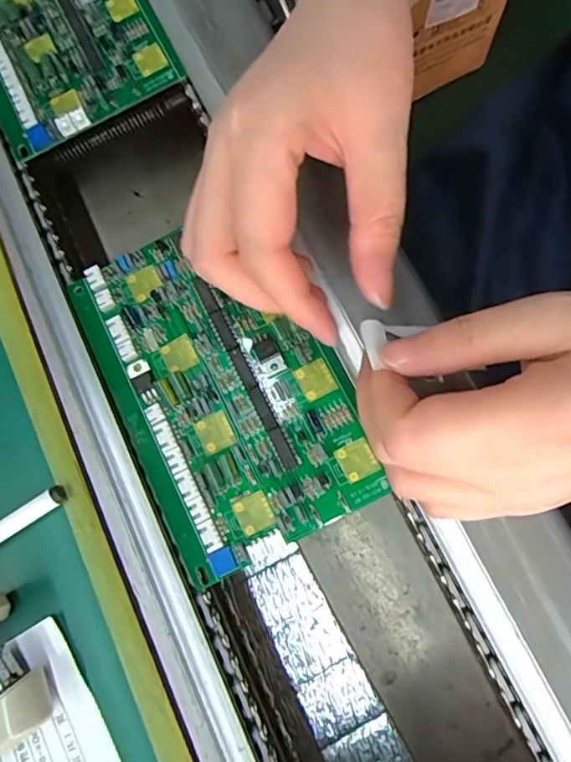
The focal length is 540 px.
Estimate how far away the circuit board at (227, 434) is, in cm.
24.6
